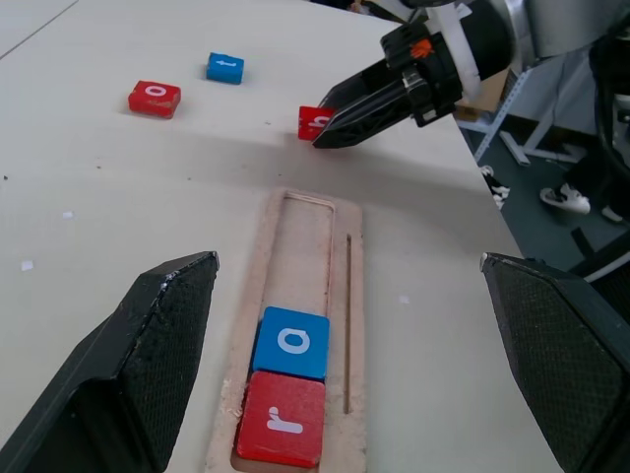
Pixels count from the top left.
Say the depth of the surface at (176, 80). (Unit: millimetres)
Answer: around 305 millimetres
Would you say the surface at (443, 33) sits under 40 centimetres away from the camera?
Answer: yes
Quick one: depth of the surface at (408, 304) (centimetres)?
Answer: around 20.8 centimetres
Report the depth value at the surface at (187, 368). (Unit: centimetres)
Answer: around 8.0 centimetres
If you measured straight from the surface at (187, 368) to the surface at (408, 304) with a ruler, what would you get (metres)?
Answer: around 0.149 metres
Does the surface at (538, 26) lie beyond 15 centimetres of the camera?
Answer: yes
